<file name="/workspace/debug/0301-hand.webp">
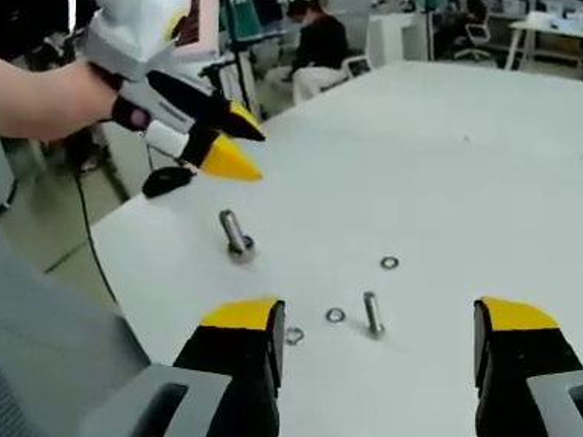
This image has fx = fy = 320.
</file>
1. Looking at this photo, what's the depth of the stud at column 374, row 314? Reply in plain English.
Relative to the camera, the stud at column 374, row 314 sits at a depth of 258 mm.
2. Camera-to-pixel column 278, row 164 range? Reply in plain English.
The distance from the camera to pixel column 278, row 164 is 595 mm.
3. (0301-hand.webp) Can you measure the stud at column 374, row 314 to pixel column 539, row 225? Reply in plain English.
The Euclidean distance from the stud at column 374, row 314 to pixel column 539, row 225 measures 242 mm.
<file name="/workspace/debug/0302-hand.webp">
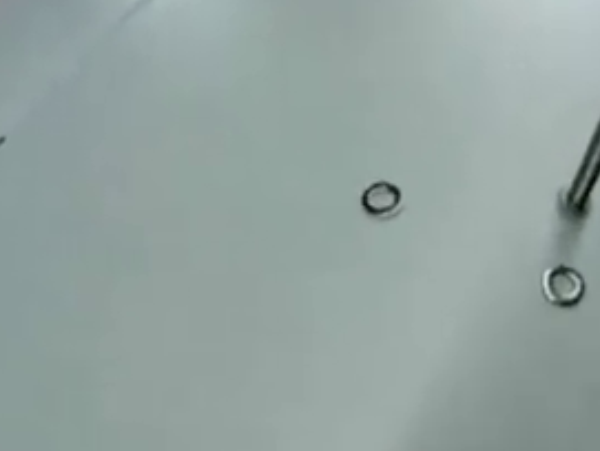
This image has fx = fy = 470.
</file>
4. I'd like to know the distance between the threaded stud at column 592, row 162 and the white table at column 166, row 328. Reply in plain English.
distance from the threaded stud at column 592, row 162 to the white table at column 166, row 328 is roughly 199 mm
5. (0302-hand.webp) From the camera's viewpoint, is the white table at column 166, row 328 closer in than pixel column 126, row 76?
yep
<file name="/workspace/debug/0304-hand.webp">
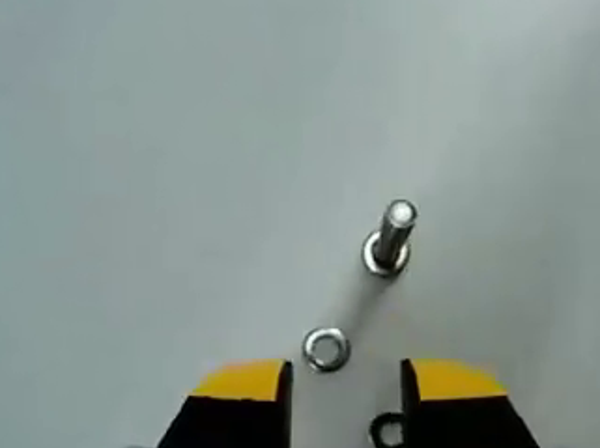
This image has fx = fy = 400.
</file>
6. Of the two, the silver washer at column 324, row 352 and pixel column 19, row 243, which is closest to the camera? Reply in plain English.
From the camera's viewpoint, the closer of the silver washer at column 324, row 352 and pixel column 19, row 243 is the silver washer at column 324, row 352.
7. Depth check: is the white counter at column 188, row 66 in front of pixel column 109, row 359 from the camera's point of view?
nope
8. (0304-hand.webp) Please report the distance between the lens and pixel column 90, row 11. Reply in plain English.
Looking through the camera, pixel column 90, row 11 is about 252 mm away.
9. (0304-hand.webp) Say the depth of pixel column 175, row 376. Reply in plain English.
From the look of it, pixel column 175, row 376 is 166 mm from the camera.
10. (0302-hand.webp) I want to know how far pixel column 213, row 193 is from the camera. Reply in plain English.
From the look of it, pixel column 213, row 193 is 243 mm from the camera.
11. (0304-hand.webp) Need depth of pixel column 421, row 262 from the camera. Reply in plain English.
The range from the camera to pixel column 421, row 262 is 166 mm.
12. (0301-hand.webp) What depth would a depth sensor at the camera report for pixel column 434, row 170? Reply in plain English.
In camera coordinates, pixel column 434, row 170 has a depth of 458 mm.
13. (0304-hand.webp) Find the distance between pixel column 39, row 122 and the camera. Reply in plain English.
The camera sees pixel column 39, row 122 at a depth of 223 mm.
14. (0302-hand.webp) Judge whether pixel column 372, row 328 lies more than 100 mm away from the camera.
yep
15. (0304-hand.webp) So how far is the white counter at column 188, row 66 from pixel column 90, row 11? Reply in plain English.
The direct distance between the white counter at column 188, row 66 and pixel column 90, row 11 works out to 131 mm.
